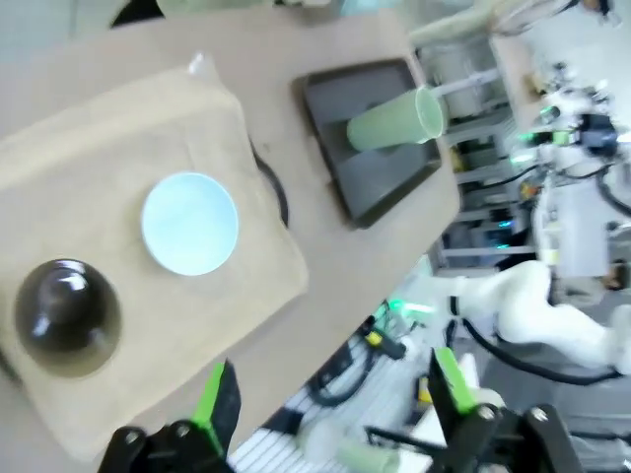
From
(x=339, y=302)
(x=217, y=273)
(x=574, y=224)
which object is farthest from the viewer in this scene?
(x=574, y=224)

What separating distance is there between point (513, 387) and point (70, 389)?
3.76m

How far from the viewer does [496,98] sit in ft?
11.13

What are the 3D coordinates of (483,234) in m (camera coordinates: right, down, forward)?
(1.539, -0.067, 3.006)

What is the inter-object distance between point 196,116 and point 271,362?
0.36 metres

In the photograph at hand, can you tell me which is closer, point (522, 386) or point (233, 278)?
point (233, 278)

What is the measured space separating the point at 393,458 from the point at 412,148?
72.7 cm

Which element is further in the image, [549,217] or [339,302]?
[549,217]

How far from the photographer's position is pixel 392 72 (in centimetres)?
76.0

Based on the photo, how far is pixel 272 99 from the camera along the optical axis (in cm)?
52.7

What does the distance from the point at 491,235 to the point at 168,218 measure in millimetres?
3091

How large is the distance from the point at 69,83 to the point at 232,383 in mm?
404

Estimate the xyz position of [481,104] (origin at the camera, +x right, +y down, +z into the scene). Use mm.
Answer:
(1703, -1389, 3187)

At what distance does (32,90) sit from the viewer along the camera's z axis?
291mm

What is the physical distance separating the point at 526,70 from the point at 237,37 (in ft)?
7.91

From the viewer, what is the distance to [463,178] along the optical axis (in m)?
2.24

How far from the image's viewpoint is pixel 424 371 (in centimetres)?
108.1

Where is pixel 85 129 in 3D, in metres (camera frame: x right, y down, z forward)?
(-0.265, -0.129, 0.340)

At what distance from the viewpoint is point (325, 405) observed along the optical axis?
2.502 feet

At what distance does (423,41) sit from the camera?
7.692ft

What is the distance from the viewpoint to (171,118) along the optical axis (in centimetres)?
40.3

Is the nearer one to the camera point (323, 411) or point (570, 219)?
point (323, 411)

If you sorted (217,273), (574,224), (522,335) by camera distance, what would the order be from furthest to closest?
(574,224) > (522,335) > (217,273)
